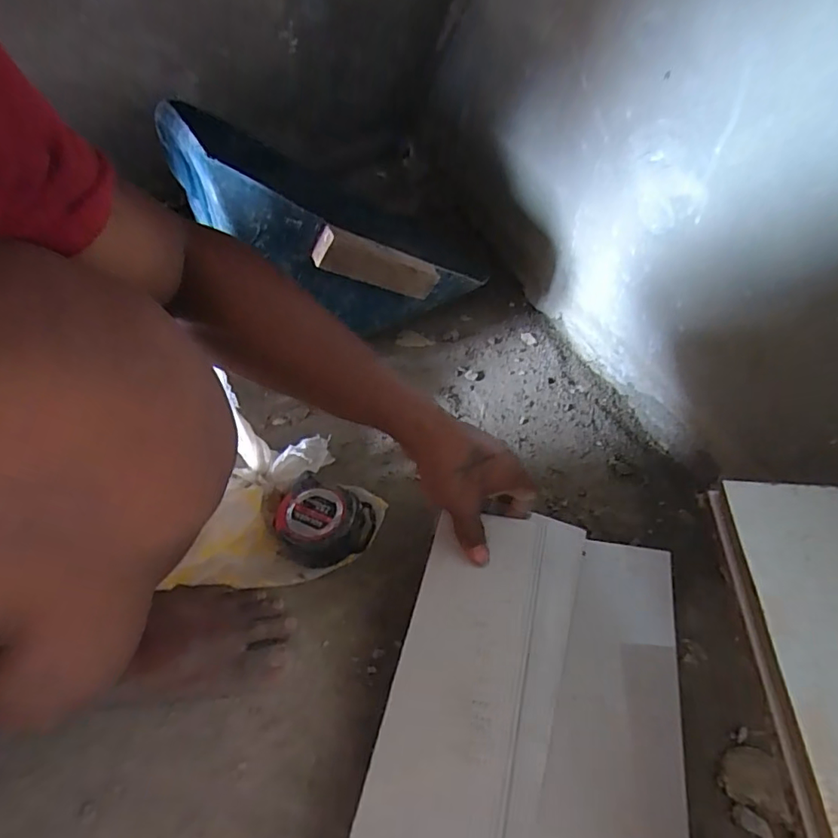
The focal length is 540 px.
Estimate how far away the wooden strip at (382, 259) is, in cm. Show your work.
Edge pixels: (315, 243), (433, 287)
True size ≈ 13.6 cm
Size in the image = √((433 − 315)² + (287 − 243)²) = 126 px
Distance from the camera = focal length × true size ÷ size in the image = 540 × 13.6 ÷ 126 = 58.3 cm
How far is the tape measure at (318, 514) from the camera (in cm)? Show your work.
Edge pixels: (278, 505), (367, 546)
True size ≈ 9.3 cm
Size in the image = √((367 − 278)² + (546 − 505)²) = 98 px
Distance from the camera = focal length × true size ÷ size in the image = 540 × 9.3 ÷ 98 = 51.2 cm
